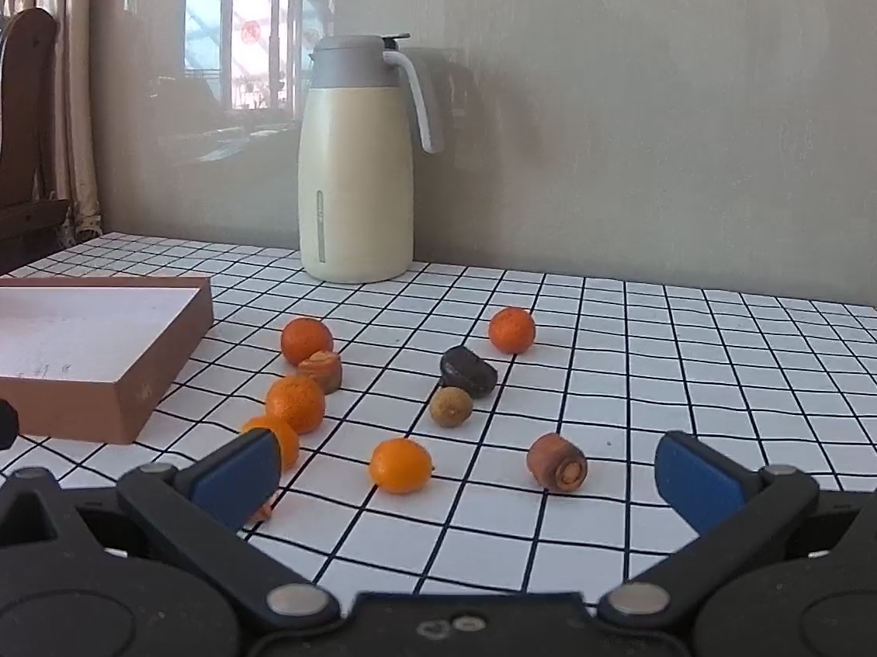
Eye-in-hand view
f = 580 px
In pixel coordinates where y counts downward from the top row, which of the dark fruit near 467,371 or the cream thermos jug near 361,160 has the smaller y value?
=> The cream thermos jug
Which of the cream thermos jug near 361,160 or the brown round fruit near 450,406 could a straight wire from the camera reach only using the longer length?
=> The cream thermos jug
